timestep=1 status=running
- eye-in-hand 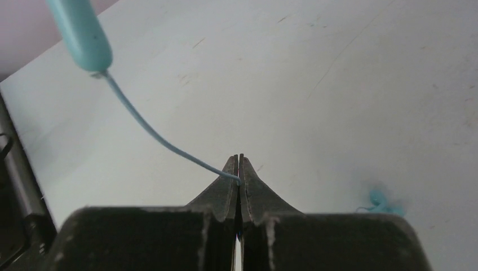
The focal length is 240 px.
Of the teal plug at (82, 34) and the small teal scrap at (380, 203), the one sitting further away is the small teal scrap.
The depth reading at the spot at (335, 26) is 36.3 cm.
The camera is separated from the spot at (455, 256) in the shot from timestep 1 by 21.7 cm.
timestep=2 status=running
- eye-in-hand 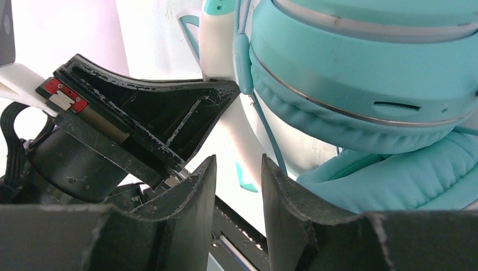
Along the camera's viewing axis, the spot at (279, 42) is 8.6 cm out.
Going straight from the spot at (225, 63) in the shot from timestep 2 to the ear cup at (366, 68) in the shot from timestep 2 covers 13.4 cm.
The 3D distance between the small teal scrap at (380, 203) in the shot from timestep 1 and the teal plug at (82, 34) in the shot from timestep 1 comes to 27.7 cm.
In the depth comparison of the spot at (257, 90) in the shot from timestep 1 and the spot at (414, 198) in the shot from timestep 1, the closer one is the spot at (414, 198) in the shot from timestep 1.
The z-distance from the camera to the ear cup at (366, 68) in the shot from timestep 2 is 7.6 cm.
